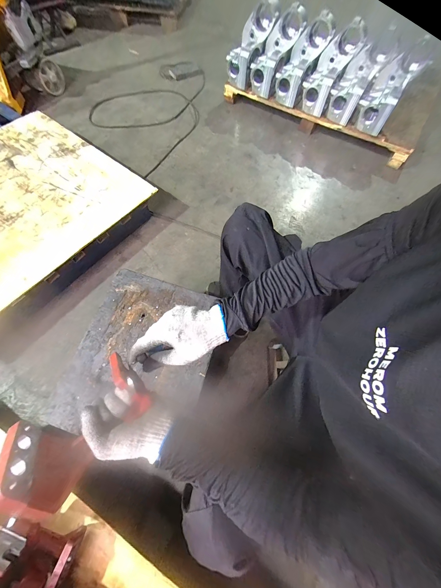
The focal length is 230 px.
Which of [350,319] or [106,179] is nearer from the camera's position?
[350,319]

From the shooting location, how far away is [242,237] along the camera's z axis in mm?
508

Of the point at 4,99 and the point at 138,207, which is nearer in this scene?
the point at 138,207

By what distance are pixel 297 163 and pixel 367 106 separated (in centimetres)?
41.4

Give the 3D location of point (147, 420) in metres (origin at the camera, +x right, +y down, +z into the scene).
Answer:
(-0.102, 0.176, 0.318)

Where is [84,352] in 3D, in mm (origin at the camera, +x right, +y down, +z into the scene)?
(-354, 152, 594)

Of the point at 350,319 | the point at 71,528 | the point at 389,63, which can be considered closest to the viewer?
the point at 350,319

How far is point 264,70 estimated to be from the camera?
1297 millimetres

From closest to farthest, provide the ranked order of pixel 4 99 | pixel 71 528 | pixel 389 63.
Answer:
pixel 71 528 < pixel 389 63 < pixel 4 99

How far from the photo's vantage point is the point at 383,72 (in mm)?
1121

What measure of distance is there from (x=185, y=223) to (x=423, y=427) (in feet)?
3.556

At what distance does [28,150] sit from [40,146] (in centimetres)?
5.7

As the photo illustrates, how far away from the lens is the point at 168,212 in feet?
3.764

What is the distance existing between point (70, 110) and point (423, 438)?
218.1 centimetres

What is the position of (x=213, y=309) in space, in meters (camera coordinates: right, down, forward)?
(-0.012, 0.026, 0.385)

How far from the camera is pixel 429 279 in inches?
8.83

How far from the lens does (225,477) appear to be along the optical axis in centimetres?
30.9

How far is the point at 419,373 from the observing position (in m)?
0.218

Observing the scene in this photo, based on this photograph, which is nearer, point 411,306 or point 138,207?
point 411,306

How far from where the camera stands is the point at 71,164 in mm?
1068

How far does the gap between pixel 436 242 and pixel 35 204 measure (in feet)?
4.141

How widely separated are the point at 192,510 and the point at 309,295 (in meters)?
0.377

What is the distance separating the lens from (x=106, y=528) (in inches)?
21.52
